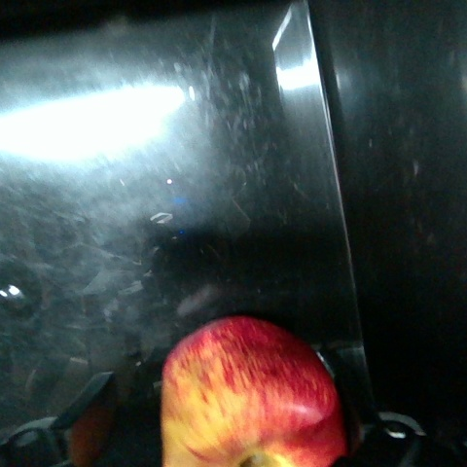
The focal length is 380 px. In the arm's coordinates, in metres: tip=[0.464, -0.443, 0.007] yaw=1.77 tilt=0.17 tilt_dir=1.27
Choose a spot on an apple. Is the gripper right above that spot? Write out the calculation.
Apple: pixel (251, 398)
Spot straight below the gripper: (224, 360)
Offset right in the picture ≈ 0.004 m
Offset up in the picture ≈ 0.025 m, ignoring height (the point only appears below the landing spot because of the viewpoint)
Picture right, in the arm's axes = (cos(yaw), sin(yaw)) = (cos(1.77), sin(1.77)) = (-0.198, 0.980)
Picture up, in the arm's axes = (-sin(yaw), cos(yaw)) = (-0.980, -0.198)
Move = offset right × picture right + offset up × picture up = 0.004 × (-0.198, 0.980) + 0.025 × (-0.980, -0.198) = (-0.025, -0.001) m
Goal = tip + move = (0.464, -0.443) + (-0.025, -0.001) = (0.439, -0.444) m
Length of the move = √((-0.025)² + (-0.001)²) = 0.025 m
Lined up (within 0.02 m)? 0.025 ≥ 0.02, so no
